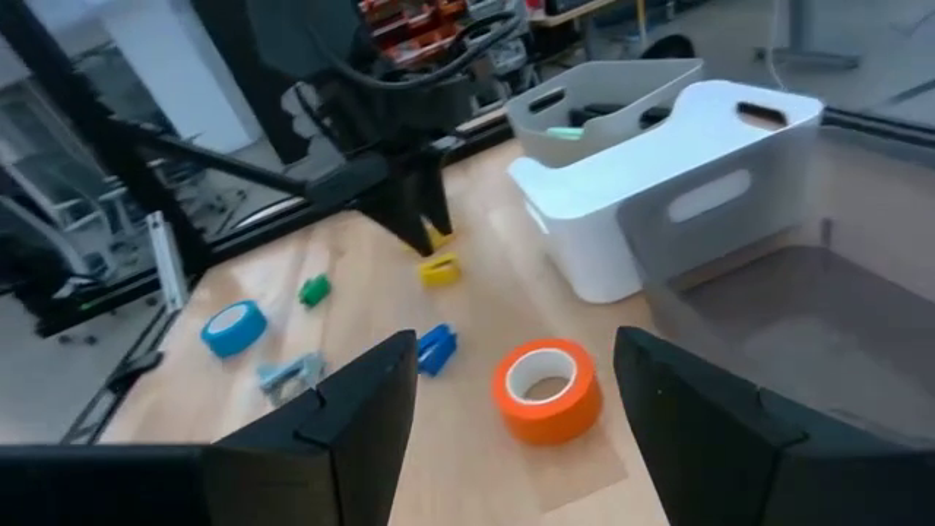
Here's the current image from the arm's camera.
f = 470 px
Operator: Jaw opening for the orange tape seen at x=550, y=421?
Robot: 0.057m
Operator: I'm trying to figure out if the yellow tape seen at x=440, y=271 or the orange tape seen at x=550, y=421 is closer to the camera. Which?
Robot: The orange tape, I think.
